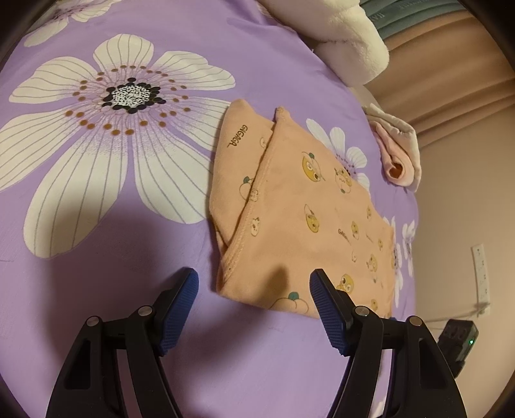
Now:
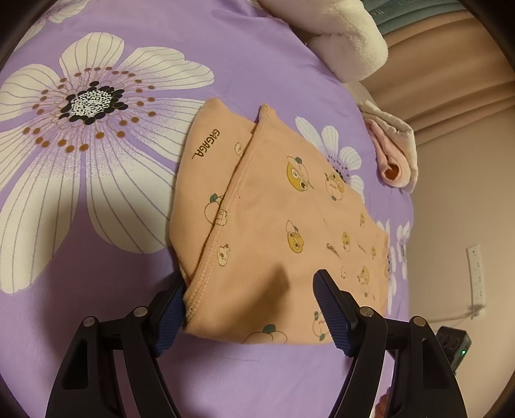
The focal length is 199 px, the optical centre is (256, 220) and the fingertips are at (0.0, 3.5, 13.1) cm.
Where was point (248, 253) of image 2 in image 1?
[275, 227]
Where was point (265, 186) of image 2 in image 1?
[286, 174]
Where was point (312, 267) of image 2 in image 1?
[327, 246]
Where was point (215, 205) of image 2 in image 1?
[248, 186]
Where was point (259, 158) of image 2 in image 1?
[280, 151]
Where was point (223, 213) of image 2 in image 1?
[255, 191]
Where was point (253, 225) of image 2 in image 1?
[278, 205]
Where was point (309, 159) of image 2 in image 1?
[320, 155]
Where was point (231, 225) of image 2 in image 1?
[261, 202]
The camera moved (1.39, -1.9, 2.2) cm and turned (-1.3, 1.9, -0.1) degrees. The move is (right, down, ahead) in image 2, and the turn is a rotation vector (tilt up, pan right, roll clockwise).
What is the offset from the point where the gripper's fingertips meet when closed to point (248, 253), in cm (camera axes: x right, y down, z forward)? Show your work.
Match in image 1: (275, 227)
Lens distortion: small
Without the rotation = (275, 227) rotated by (1.3, -1.9, 0.1) degrees = (268, 222)
Disparity in y = 222 - 253 = -31 px
Pixels from centre = 222 - 220 = 2 px
Depth = (focal length * move down - pixels from centre * move ahead) / disparity = (199 * (-1.9) - 2 * 2.2) / (-31) = (-378.1 - 4.4) / (-31) = -382.5 / (-31) = 12.3 cm
Right of the camera = (x - centre x) * depth / focal length = (248 - 256) * 12.3 / 199 = -0.5 cm
Down from the camera = (y - centre y) * depth / focal length = (253 - 220) * 12.3 / 199 = 2.0 cm
Offset = (right, down, depth) - fingertips = (-0.5, 2.0, 12.3) - (0.0, 3.5, 13.1) = (-0.5, -1.5, -0.8) cm
If I closed now, would that point be between the fingertips? maybe
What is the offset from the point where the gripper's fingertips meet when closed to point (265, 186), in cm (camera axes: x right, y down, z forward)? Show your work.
Match in image 1: (286, 174)
Lens distortion: small
Without the rotation = (286, 174) rotated by (1.3, -1.9, 0.1) degrees = (280, 169)
Disparity in y = 169 - 186 = -17 px
Pixels from centre = 169 - 220 = -51 px
Depth = (focal length * move down - pixels from centre * move ahead) / disparity = (199 * (-1.9) - (-51) * 2.2) / (-17) = (-378.1 - (-112.2)) / (-17) = -265.9 / (-17) = 15.6 cm
Right of the camera = (x - centre x) * depth / focal length = (265 - 256) * 15.6 / 199 = 0.7 cm
Down from the camera = (y - centre y) * depth / focal length = (186 - 220) * 15.6 / 199 = -2.7 cm
Offset = (right, down, depth) - fingertips = (0.7, -2.7, 15.6) - (0.0, 3.5, 13.1) = (0.7, -6.2, 2.5) cm
If I closed now, would that point be between the fingertips? no
